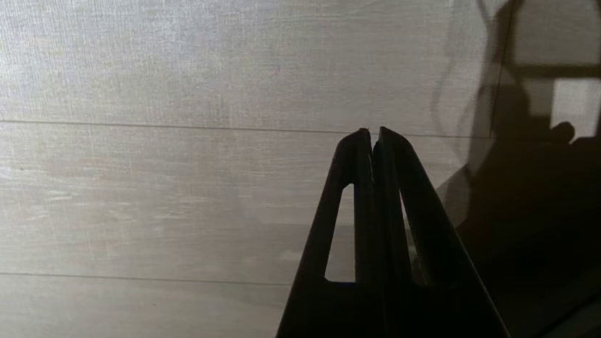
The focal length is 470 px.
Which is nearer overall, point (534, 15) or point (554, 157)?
point (534, 15)

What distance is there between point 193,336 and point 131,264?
0.420ft

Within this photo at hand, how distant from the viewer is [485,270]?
53.9 centimetres

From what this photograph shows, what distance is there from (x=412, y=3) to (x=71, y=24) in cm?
32.5

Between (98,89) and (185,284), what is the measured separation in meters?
0.251

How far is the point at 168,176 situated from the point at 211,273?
13.3cm

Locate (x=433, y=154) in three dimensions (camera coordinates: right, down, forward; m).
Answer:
(0.140, -0.015, 0.489)

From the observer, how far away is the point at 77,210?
1.819ft

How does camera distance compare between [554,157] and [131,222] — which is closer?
[554,157]

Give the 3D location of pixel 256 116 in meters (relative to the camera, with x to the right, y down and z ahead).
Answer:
(-0.044, -0.054, 0.487)

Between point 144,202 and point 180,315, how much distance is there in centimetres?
16.5

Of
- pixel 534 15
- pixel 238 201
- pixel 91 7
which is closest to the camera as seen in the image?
pixel 534 15

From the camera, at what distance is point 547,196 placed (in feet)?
1.634

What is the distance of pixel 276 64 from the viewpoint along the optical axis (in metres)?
0.463

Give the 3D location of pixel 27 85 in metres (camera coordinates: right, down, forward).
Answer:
(-0.277, -0.085, 0.495)

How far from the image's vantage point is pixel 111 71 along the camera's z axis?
48.0cm

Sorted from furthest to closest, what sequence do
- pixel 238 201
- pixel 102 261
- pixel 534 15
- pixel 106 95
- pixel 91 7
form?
1. pixel 102 261
2. pixel 238 201
3. pixel 106 95
4. pixel 91 7
5. pixel 534 15

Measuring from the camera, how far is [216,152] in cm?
50.7

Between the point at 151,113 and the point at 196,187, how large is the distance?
0.303 feet

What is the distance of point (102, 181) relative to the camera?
0.535 meters

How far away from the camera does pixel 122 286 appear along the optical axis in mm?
597

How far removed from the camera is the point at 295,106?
47.9 cm

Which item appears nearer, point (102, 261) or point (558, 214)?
point (558, 214)
